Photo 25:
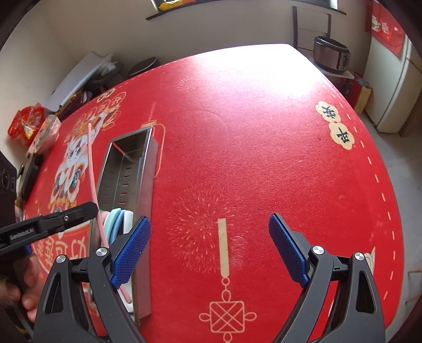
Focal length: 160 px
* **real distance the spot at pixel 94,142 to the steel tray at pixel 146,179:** 0.267 m
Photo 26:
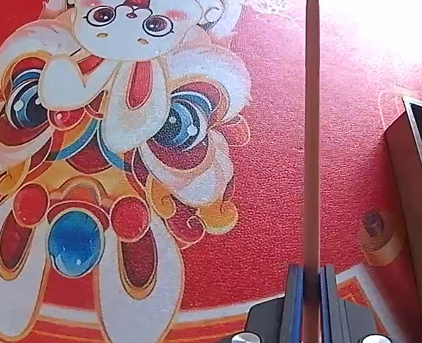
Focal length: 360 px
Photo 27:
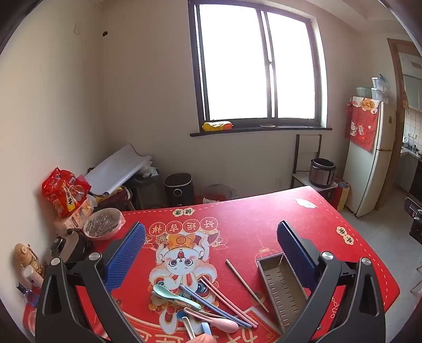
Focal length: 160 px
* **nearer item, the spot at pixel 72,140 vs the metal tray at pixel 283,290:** the metal tray at pixel 283,290
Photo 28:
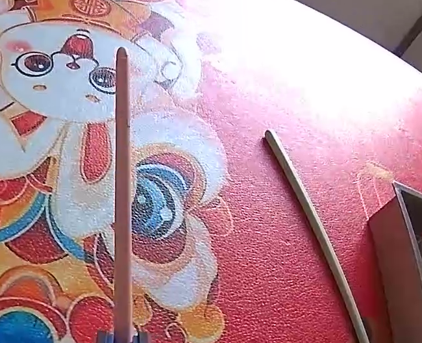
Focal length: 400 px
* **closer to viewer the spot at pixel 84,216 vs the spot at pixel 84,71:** the spot at pixel 84,216
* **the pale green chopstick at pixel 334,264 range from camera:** 0.249 m
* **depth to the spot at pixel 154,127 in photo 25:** 0.299 m
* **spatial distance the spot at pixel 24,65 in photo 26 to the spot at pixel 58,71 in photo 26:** 0.032 m
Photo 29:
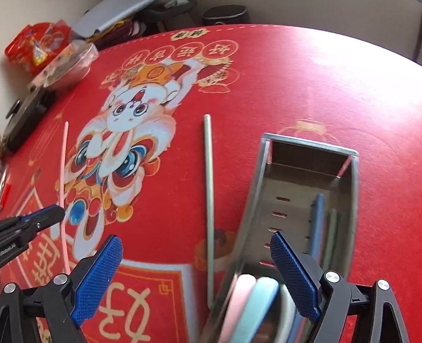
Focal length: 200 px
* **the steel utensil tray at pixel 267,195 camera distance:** 0.196 m
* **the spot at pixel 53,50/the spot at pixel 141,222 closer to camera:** the spot at pixel 141,222
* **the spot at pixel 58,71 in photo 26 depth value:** 0.246 m
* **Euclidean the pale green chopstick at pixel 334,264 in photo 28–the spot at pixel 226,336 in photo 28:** 0.096 m
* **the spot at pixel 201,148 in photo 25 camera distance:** 0.245 m
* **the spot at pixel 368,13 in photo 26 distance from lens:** 0.387 m
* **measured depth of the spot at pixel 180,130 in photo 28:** 0.267 m
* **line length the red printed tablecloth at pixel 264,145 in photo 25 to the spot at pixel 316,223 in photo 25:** 0.129 m
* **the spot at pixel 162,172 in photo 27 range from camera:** 1.413 m
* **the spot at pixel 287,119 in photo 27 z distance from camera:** 1.477 m
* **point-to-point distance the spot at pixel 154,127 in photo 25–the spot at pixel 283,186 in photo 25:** 0.252 m
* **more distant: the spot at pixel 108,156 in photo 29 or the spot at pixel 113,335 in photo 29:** the spot at pixel 108,156 in photo 29
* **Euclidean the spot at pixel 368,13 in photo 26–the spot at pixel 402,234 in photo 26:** 0.293 m
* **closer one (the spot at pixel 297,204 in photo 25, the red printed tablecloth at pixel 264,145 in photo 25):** the spot at pixel 297,204 in photo 25
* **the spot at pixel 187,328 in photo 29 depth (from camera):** 0.149 m
